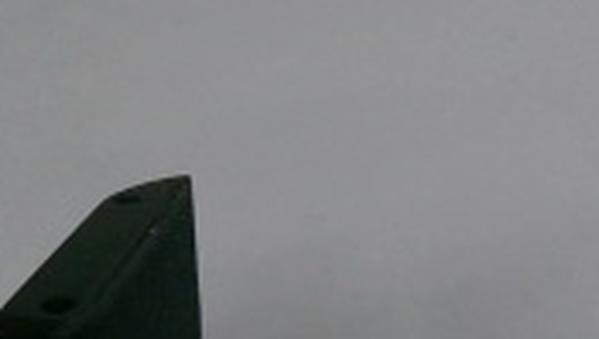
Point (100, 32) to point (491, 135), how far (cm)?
11.4

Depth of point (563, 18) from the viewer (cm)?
23.5

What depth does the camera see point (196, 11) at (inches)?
9.0

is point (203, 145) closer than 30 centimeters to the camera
yes

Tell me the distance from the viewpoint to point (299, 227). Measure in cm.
18.2

